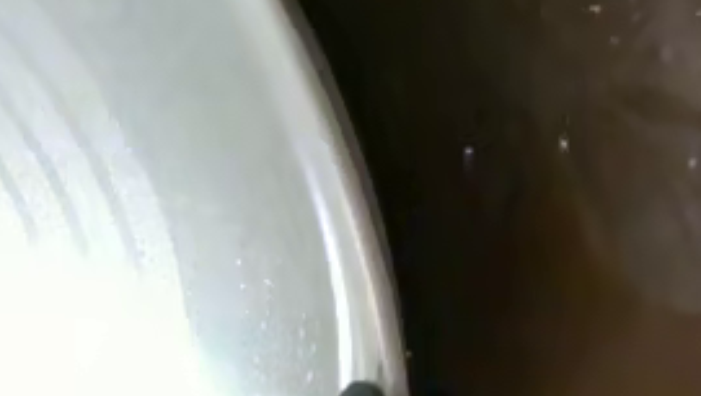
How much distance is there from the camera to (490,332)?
3.83 inches

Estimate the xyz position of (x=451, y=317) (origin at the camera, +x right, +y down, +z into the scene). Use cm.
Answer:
(1.2, 1.4, 9.8)

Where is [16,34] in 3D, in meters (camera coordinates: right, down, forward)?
(-0.040, -0.020, 0.102)

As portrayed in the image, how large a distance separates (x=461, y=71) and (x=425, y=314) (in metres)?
0.029

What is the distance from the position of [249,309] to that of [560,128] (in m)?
0.044

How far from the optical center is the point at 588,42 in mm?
82

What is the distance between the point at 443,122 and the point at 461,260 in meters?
0.016

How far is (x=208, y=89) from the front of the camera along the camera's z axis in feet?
0.315

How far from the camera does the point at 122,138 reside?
102 millimetres

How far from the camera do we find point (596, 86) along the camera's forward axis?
84mm

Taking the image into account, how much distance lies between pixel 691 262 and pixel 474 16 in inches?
1.34

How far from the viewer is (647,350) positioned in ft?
0.299

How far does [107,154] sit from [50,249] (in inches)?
0.68

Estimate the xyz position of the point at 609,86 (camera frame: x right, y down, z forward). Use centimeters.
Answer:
(2.6, -1.1, 8.3)

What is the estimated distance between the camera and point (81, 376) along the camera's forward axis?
118 mm

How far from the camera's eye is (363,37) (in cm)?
9.1

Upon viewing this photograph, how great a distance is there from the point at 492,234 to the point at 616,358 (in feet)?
0.063

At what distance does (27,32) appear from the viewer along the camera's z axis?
10.1cm
